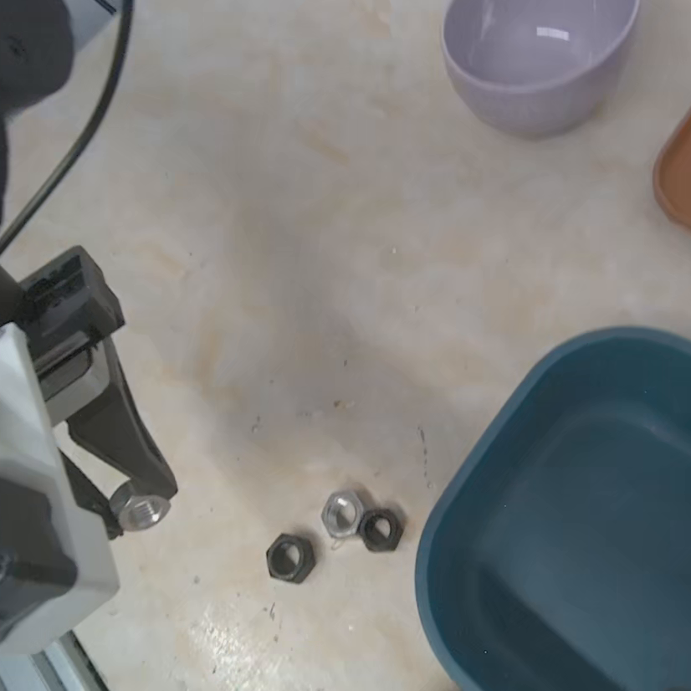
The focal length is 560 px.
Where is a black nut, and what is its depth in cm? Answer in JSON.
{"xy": [294, 550], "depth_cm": 32.2}
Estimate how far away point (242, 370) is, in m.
0.373
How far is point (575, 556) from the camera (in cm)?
28.1
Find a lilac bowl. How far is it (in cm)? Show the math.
Location: (539, 23)
Edge pixels: (446, 9), (625, 57)
Apparent span = sqrt((625 - 446)^2 + (57 - 9)^2) = 185 px
Physical span ≈ 11.4 cm
Depth = focal length * physical span / apparent span = 560 * 11.4 / 185 = 34.5 cm
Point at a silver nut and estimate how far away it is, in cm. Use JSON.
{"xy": [344, 508], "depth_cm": 32.2}
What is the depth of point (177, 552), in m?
0.343
